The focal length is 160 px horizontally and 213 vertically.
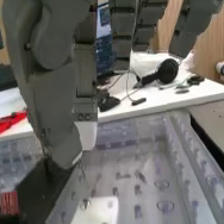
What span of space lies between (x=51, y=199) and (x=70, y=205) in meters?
0.022

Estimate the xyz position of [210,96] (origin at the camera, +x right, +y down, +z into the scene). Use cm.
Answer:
(34.8, -4.3, 57.5)

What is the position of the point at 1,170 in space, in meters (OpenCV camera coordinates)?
(-0.190, 0.077, 0.279)

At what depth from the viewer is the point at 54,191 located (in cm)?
18.6

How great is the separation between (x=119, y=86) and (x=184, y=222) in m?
1.002

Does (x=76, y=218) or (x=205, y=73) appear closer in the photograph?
(x=76, y=218)

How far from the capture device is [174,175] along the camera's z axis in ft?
0.574

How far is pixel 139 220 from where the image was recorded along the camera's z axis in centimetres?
13.8

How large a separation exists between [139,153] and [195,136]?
0.263ft

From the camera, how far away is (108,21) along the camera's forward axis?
0.929 meters

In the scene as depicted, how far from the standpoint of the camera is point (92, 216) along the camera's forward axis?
14.3cm

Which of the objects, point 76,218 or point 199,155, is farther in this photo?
point 199,155

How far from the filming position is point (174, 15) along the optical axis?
2141 mm

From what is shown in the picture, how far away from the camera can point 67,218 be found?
0.156 m

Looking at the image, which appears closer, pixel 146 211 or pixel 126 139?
pixel 146 211

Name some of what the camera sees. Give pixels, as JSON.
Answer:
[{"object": "clear wall", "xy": [205, 172]}]

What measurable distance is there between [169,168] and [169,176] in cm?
1.3

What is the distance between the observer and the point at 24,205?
0.176 meters
